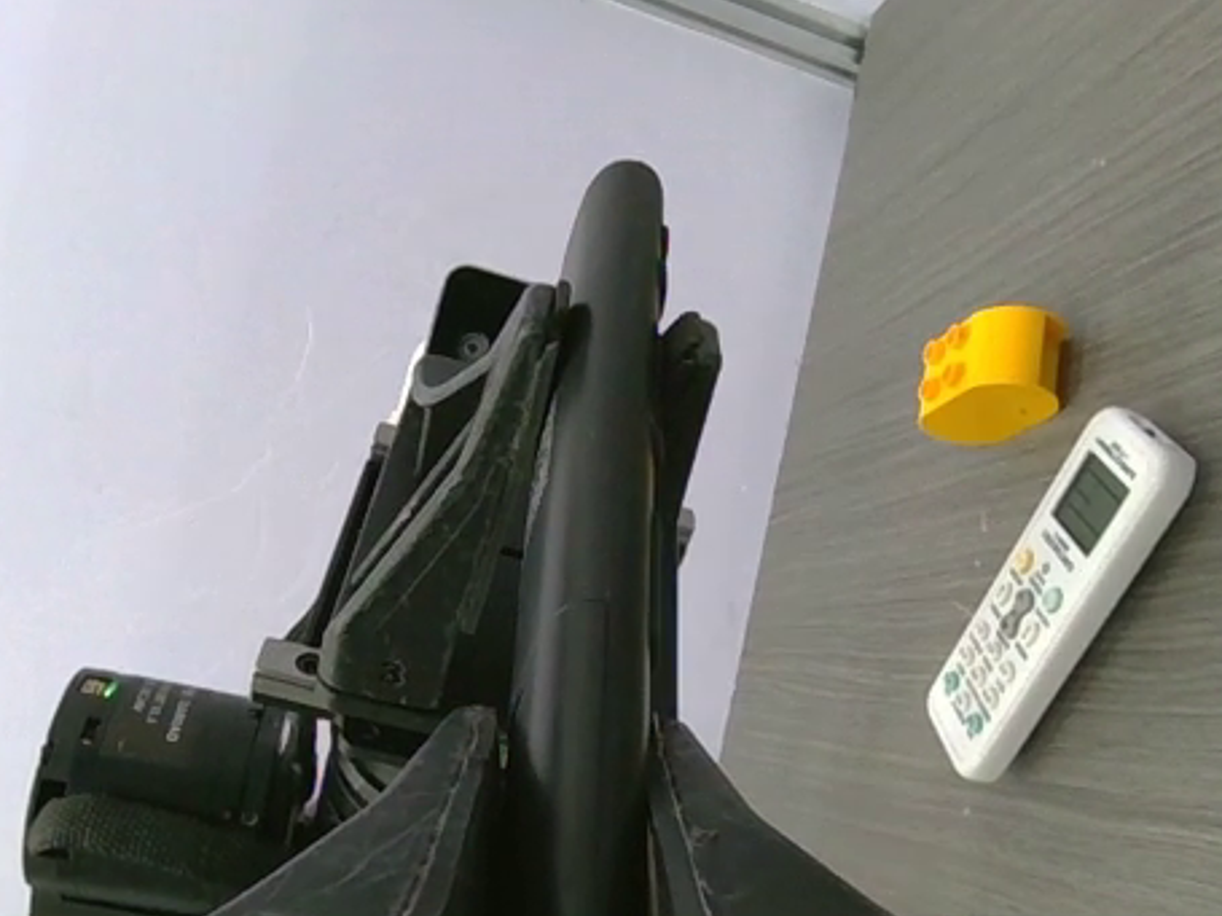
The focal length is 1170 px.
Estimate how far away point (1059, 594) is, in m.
0.38
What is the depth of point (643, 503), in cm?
14.2
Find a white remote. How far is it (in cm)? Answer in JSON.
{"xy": [1110, 503], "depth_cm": 36.4}
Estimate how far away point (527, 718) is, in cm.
12.3
